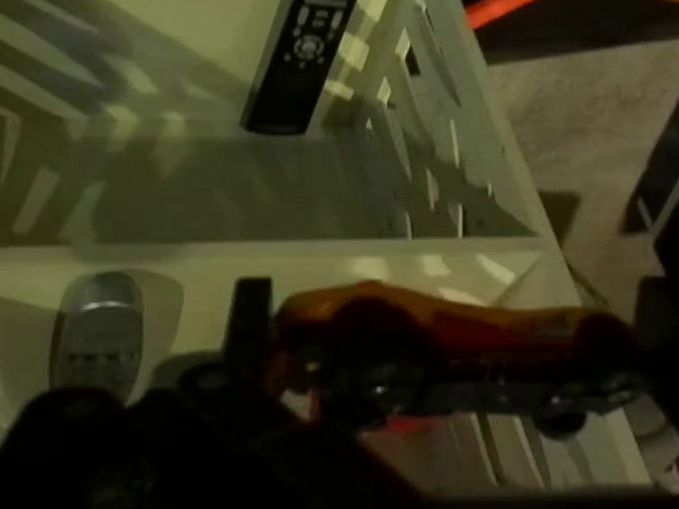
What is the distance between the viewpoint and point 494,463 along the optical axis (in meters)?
0.560

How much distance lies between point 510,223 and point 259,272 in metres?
0.171

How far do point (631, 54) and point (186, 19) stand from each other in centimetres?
98.7

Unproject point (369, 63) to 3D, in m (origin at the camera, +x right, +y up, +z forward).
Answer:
(0.027, 0.175, 0.725)

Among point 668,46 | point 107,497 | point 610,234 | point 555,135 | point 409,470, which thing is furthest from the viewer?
point 610,234

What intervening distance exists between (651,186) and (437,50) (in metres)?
1.251

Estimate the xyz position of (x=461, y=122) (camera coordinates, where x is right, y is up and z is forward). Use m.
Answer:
(0.087, 0.095, 0.569)

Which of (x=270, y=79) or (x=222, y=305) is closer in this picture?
(x=222, y=305)

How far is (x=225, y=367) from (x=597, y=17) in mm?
844

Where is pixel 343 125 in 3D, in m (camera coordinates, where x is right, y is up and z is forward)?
(0.004, 0.130, 0.796)

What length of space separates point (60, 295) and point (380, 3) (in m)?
0.396

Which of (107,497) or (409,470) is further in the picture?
(409,470)

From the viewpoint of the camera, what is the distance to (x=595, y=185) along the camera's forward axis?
173.2 cm

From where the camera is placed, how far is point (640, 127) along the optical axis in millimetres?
1583

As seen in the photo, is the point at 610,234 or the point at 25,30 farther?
the point at 610,234

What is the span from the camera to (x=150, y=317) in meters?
0.458

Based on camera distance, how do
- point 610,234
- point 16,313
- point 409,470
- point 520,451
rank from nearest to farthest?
point 16,313 → point 520,451 → point 409,470 → point 610,234

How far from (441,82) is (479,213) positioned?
108 mm

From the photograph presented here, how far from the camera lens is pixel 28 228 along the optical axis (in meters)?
0.654

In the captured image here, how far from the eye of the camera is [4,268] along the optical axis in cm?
39.8

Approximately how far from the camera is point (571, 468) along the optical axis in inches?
18.06

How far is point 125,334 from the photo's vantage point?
1.388ft

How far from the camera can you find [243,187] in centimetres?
73.3
